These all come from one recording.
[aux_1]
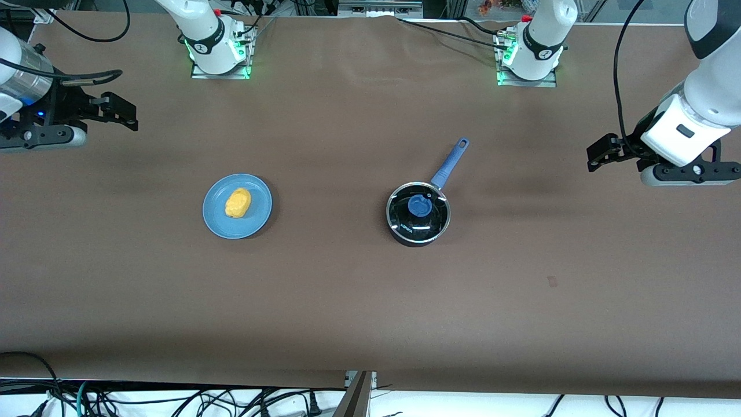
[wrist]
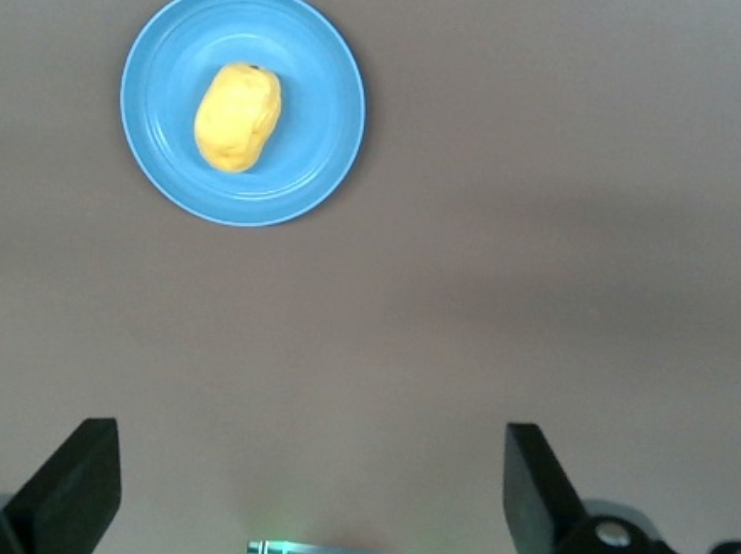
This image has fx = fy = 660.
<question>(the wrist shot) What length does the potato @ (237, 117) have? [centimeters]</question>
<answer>8.8 cm.</answer>
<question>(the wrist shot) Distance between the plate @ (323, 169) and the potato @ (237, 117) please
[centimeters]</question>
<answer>8.9 cm.</answer>
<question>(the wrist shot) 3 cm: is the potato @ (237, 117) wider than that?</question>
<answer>Yep.</answer>
